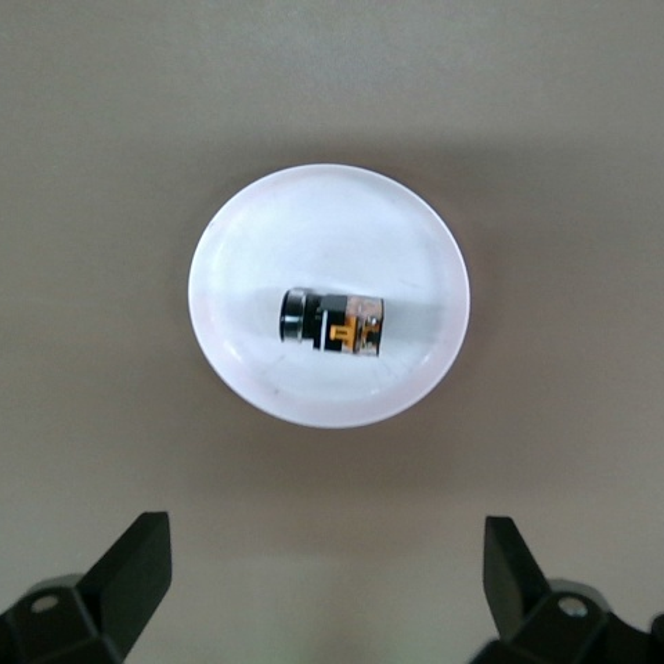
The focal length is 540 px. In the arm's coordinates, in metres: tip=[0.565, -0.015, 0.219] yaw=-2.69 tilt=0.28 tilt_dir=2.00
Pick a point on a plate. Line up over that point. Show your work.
Plate: pixel (338, 228)
Where the gripper would land: (347, 314)
Error right in the picture ≈ -0.006 m
Error up in the picture ≈ 0.047 m
Picture right, in the arm's axes = (cos(yaw), sin(yaw)) = (cos(-2.69), sin(-2.69)) = (-0.900, -0.436)
Picture up, in the arm's axes = (-sin(yaw), cos(yaw)) = (0.436, -0.900)
Move = error right × picture right + error up × picture up = -0.006 × (-0.900, -0.436) + 0.047 × (0.436, -0.900) = (0.026, -0.040) m
Goal = tip + move = (0.565, -0.015) + (0.026, -0.040) = (0.591, -0.055) m
Length of the move = √(0.026² + (-0.040)²) = 0.048 m
Already lined up (within 0.02 m)? 0.048 ≥ 0.02, so no
